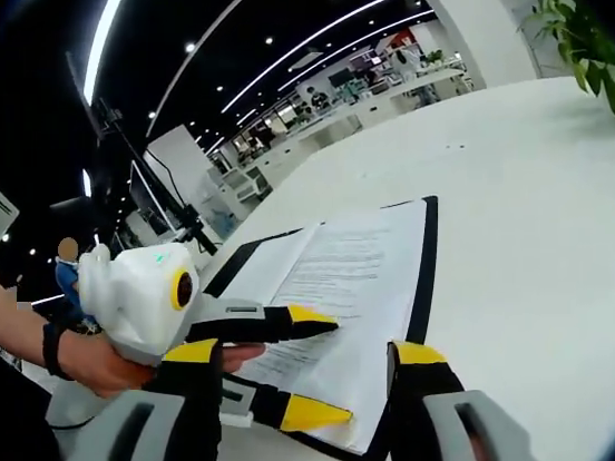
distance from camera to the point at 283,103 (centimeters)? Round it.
513
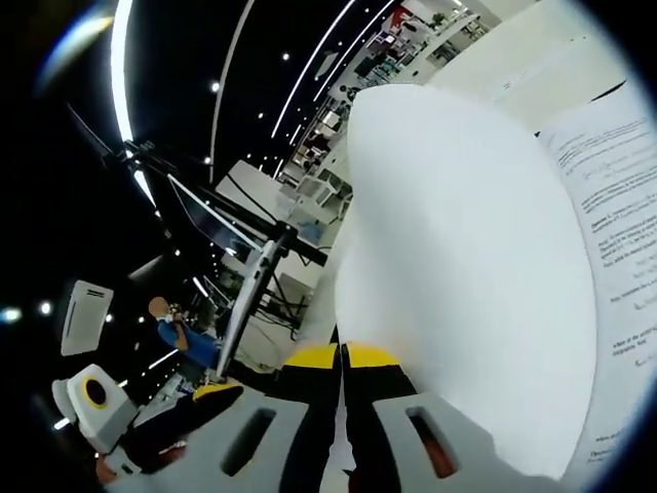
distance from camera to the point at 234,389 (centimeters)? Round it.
14
